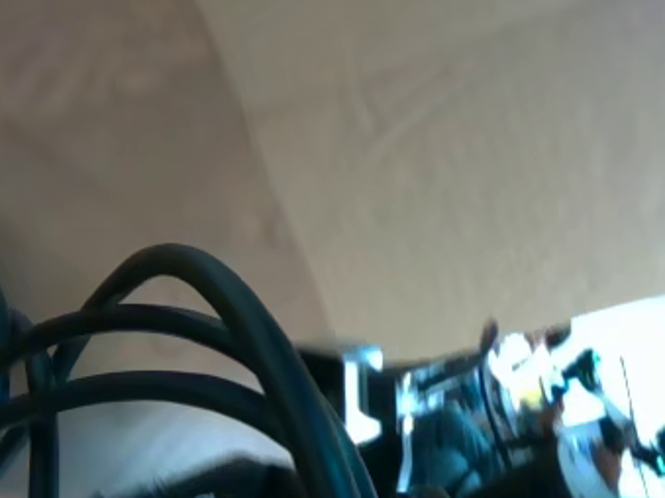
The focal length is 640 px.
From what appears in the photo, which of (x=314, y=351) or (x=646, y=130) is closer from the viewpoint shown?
(x=314, y=351)

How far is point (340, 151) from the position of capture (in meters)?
0.845

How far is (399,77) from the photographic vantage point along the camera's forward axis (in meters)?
0.799

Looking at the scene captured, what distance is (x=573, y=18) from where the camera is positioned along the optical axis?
740mm

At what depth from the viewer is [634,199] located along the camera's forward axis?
80.0 cm

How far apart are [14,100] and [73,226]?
0.301 ft

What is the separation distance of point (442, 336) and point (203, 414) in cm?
45.8

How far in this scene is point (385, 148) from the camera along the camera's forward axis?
0.832 metres

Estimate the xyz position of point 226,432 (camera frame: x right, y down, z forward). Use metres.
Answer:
(-0.096, 0.168, 0.579)

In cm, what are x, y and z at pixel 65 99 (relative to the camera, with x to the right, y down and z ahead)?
(-20.4, -11.4, 50.9)

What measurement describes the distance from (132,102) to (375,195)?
35.6cm

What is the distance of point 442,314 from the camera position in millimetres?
905

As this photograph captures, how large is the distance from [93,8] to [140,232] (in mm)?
207

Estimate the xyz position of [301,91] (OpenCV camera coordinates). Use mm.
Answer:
(-38, -199, 827)

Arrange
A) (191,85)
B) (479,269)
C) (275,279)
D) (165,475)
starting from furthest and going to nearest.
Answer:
(479,269)
(275,279)
(191,85)
(165,475)

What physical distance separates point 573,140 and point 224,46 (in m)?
0.453

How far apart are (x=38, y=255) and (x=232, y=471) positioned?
0.231 m

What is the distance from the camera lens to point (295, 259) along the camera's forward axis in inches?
34.82

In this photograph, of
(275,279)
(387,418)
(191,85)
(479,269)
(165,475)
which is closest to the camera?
(387,418)

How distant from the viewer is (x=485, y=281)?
875 millimetres

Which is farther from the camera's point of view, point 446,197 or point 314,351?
point 446,197

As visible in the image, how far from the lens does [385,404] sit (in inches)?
10.53

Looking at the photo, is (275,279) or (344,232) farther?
(344,232)
